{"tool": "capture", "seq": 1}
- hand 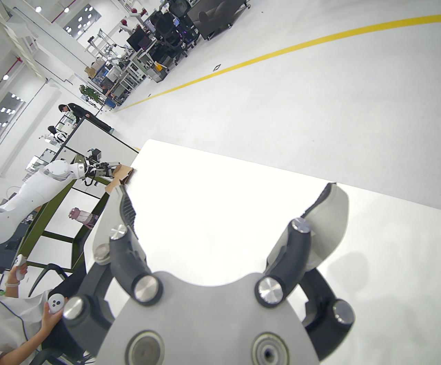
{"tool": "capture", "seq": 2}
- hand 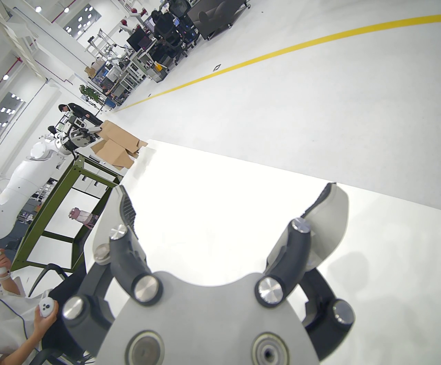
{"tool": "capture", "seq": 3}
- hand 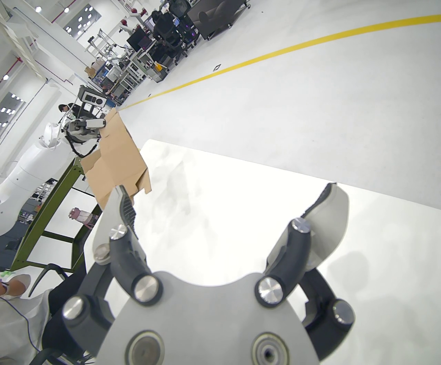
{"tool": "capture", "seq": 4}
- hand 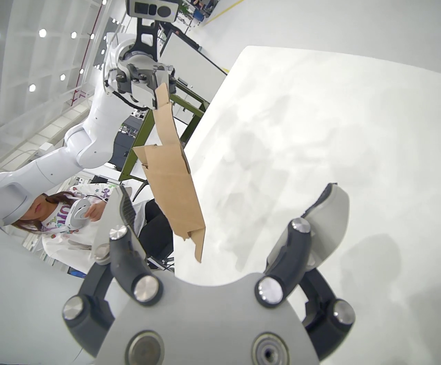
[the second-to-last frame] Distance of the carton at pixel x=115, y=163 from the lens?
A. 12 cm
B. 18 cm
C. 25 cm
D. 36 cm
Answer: D.
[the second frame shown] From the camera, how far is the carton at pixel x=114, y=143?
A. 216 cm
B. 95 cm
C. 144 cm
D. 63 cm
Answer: D.
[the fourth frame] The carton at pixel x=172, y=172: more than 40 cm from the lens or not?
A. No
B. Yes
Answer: A.
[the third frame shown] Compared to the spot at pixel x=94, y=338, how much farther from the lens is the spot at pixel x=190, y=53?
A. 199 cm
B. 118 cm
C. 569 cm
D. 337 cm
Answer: D.
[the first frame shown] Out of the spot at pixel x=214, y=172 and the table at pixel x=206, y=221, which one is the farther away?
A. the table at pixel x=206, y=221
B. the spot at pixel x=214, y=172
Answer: B.
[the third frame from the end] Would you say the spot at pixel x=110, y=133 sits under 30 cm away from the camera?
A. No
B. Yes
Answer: A.
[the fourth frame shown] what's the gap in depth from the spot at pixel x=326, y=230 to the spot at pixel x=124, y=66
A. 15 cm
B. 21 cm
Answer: A.
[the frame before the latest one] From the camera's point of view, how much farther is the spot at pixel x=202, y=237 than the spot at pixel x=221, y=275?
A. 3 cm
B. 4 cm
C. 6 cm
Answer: C.
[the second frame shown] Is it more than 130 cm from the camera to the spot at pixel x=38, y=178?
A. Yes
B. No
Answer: B.
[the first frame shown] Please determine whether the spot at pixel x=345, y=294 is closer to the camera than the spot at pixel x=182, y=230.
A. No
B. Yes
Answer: B.
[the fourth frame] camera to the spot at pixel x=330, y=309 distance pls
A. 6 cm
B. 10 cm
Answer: A.
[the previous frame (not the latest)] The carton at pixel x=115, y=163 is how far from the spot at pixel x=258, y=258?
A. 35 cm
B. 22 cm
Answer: A.
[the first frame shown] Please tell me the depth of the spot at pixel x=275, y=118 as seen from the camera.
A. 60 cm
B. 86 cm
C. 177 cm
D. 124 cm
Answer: D.
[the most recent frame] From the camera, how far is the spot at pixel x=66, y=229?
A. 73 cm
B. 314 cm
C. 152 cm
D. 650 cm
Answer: A.
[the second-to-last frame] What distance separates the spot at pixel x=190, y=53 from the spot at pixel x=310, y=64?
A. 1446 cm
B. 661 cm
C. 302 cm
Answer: C.
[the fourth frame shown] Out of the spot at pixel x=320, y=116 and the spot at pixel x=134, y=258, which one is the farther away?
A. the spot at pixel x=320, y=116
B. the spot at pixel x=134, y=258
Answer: A.
